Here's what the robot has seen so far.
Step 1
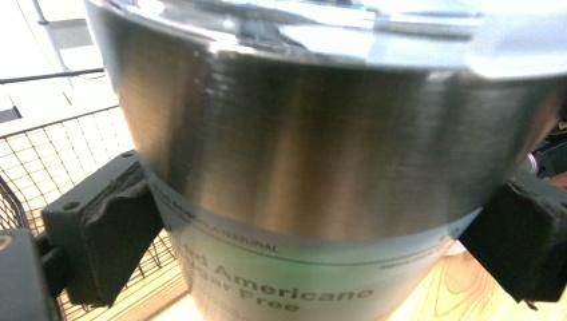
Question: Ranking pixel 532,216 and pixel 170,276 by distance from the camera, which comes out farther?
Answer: pixel 170,276

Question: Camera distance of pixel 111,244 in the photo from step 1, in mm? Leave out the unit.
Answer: 66

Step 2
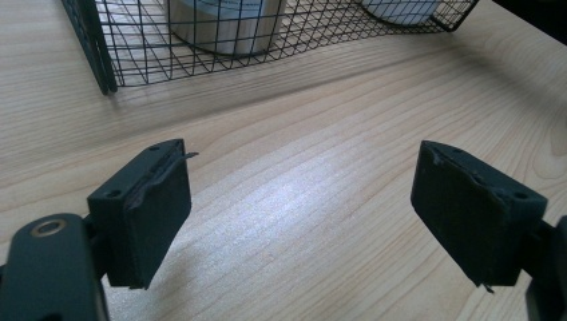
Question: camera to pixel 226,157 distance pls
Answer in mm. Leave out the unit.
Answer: 157

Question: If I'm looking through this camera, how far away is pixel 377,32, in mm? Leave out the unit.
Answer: 289

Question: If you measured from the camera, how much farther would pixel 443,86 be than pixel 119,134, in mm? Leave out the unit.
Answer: 109

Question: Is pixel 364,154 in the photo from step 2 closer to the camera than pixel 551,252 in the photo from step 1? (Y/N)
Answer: N

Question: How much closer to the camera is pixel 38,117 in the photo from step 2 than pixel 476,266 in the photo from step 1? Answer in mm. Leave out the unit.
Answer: 118

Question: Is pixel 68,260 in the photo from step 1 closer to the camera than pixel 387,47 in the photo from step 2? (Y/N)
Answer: Y

